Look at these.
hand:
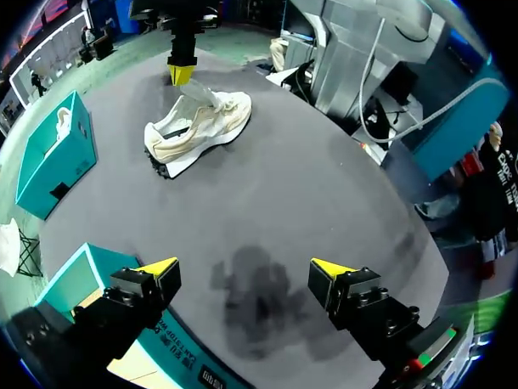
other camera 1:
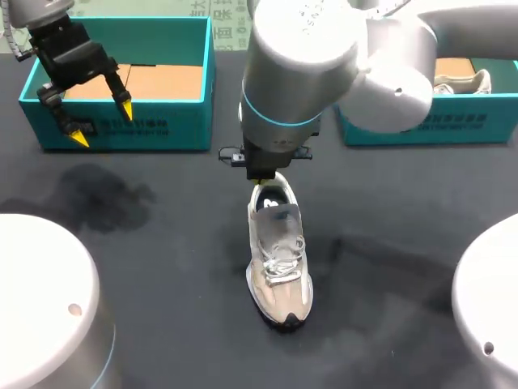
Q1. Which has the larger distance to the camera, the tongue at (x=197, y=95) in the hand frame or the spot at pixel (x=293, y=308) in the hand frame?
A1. The tongue at (x=197, y=95) in the hand frame.

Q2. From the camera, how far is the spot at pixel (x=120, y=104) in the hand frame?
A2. Roughly 45.6 cm.

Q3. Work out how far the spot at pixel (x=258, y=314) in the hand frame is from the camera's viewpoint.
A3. Roughly 26.5 cm.

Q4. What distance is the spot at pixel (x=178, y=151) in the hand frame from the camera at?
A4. Roughly 31.4 cm.

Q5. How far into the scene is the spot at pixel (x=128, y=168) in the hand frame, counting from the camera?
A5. Roughly 35.3 cm.

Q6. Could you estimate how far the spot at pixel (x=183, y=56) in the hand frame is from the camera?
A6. Roughly 17.4 cm.

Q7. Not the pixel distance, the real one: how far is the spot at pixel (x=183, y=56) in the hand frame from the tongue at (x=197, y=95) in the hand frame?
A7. Roughly 14.8 cm.

